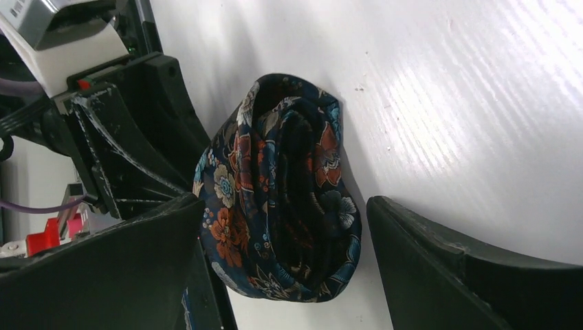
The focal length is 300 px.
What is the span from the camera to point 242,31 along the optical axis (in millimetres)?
233

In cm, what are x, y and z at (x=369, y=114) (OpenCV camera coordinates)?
(4.2, -2.6, 15.7)

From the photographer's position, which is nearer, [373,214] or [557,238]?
[557,238]

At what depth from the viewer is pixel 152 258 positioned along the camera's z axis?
95 mm

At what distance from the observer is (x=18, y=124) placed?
0.651ft

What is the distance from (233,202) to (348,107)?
0.267 ft

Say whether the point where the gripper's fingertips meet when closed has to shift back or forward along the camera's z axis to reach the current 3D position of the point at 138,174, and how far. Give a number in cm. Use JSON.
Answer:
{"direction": "forward", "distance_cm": 4.9}

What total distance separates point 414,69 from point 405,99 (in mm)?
14

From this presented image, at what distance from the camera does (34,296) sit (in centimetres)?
5.2

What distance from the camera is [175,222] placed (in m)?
0.11

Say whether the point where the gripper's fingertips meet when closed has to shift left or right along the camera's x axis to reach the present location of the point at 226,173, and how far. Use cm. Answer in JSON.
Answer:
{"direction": "left", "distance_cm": 3.0}

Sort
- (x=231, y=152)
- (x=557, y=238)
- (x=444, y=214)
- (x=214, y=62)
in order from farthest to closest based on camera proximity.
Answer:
(x=214, y=62) > (x=231, y=152) > (x=444, y=214) > (x=557, y=238)

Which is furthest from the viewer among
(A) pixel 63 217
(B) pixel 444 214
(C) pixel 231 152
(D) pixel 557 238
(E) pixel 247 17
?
(A) pixel 63 217

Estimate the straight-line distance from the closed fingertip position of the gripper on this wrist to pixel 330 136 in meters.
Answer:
0.04

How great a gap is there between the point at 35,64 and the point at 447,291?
206mm

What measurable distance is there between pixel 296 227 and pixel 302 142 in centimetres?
4.5

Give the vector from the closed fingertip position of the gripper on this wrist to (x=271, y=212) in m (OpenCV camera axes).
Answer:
(-0.006, 0.005, -0.007)

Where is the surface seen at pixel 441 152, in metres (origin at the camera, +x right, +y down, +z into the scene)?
(0.068, -0.005, 0.131)

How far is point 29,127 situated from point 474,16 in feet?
0.89

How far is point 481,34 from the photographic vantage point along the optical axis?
118mm

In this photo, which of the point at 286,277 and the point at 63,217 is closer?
the point at 286,277

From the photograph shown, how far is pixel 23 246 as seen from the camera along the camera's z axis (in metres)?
0.85

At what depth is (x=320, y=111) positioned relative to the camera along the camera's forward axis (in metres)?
0.16

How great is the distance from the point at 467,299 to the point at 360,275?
102mm

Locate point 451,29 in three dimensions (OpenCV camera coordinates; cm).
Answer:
(6.9, -5.7, 12.6)

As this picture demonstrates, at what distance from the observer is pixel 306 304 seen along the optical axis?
0.644ft

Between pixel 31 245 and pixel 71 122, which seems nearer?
pixel 71 122
